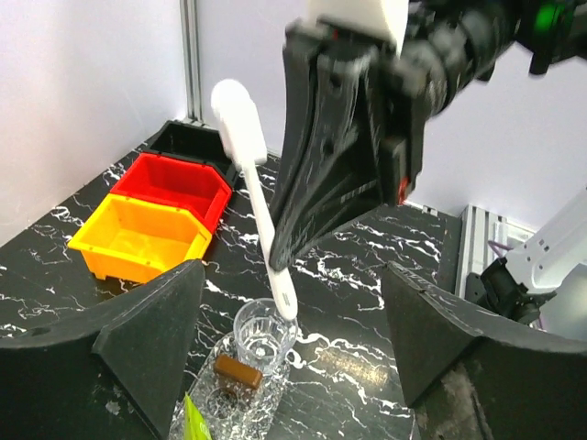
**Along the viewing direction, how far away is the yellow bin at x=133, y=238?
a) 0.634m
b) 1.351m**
a)

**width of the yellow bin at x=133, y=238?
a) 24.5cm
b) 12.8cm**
b)

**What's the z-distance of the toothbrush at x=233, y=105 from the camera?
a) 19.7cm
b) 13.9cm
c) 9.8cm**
b)

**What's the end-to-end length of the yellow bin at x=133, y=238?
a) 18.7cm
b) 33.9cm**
a)

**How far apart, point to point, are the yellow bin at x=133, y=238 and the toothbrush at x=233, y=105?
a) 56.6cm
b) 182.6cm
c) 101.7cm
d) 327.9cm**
a)

